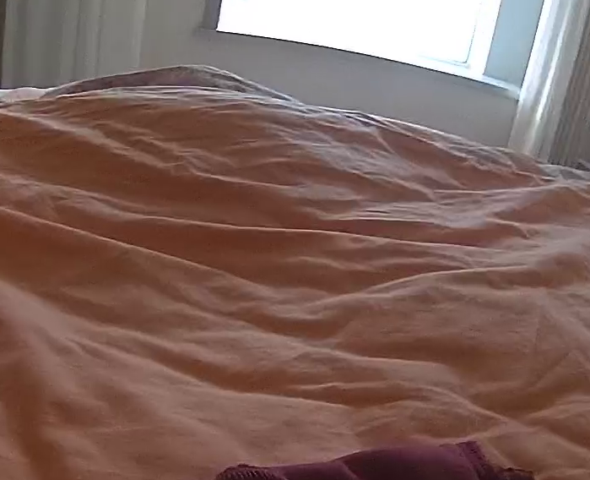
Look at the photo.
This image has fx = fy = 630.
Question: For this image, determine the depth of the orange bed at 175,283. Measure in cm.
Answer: 37 centimetres

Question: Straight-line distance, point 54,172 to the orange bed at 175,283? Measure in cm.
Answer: 16 centimetres

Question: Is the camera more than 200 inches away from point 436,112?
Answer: no

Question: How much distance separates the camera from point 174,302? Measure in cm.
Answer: 35 centimetres

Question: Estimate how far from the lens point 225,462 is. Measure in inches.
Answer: 9 inches

